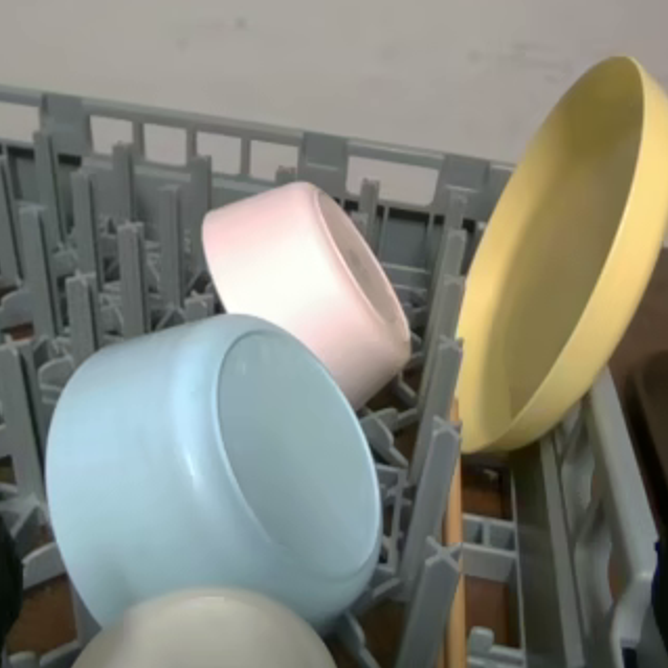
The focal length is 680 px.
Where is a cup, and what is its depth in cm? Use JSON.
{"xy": [212, 648], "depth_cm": 14.1}
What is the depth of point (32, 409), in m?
0.27
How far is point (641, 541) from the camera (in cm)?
18.8
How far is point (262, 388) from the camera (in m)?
0.21
